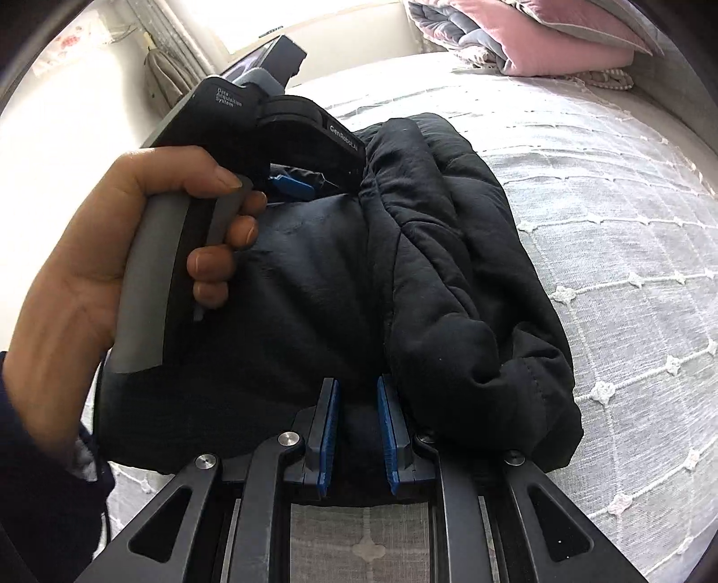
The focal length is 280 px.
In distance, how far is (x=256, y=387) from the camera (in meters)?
0.118

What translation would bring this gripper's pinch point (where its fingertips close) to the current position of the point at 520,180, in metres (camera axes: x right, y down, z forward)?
(0.152, -0.165, 0.082)

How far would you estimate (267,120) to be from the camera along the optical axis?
9.1 centimetres

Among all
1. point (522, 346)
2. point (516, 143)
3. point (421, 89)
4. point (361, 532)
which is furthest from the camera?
point (421, 89)

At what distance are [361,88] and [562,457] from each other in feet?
2.790

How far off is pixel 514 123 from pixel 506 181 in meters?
0.175

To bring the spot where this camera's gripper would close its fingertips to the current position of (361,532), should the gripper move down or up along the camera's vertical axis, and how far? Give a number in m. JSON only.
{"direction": "down", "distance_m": 0.082}

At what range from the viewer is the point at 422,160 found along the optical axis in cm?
12.8

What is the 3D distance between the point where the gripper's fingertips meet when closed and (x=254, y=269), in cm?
8.3

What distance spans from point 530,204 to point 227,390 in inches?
10.15

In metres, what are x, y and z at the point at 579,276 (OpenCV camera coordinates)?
(0.150, -0.026, 0.146)

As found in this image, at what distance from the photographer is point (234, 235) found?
11.9cm

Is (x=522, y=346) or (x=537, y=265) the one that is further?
(x=537, y=265)

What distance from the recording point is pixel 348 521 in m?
0.122

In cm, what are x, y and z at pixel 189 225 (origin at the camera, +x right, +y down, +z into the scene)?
(-7.4, -3.9, 9.9)

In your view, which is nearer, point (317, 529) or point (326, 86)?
point (317, 529)

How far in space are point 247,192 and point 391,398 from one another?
0.401ft

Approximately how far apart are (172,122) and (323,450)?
0.126 meters

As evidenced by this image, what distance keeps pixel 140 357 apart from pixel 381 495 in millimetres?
111

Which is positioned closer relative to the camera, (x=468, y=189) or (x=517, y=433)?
(x=517, y=433)

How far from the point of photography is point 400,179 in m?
0.124

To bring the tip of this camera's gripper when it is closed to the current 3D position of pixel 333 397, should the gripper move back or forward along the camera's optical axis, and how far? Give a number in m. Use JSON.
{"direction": "back", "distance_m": 0.028}

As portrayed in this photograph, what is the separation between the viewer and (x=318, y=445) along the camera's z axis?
0.238 feet

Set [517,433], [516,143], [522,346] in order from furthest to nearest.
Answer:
[516,143]
[522,346]
[517,433]

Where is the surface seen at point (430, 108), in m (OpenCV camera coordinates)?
(0.118, -0.352, 0.365)

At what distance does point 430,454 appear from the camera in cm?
7.0

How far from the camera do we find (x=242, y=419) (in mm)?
113
